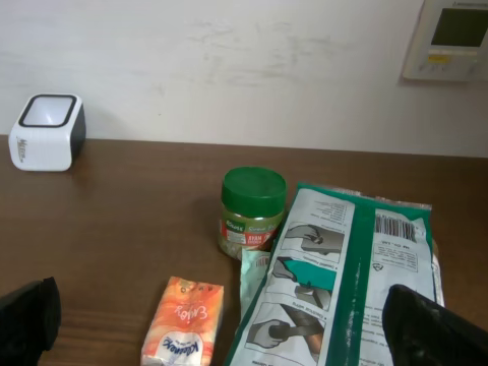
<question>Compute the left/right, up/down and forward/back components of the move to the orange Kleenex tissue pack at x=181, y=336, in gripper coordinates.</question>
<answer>It's 2.4 centimeters left, 13.3 centimeters down and 10.2 centimeters forward in the gripper's frame.</answer>
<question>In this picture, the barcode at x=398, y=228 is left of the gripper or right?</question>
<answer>Going by the photo, right.</answer>
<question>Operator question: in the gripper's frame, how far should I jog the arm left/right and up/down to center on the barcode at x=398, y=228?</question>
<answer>To center the barcode at x=398, y=228 on the tool axis, the gripper moves 17.6 centimeters right and 10.0 centimeters down.</answer>
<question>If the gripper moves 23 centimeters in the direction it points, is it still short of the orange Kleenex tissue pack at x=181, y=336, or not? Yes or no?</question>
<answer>No.</answer>
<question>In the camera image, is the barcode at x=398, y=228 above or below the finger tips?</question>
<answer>In the camera image, the barcode at x=398, y=228 is above the finger tips.</answer>
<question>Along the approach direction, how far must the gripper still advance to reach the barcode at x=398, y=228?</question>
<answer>I'd say 19.7 centimeters.</answer>
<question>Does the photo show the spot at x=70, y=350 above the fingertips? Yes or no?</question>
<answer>No.</answer>
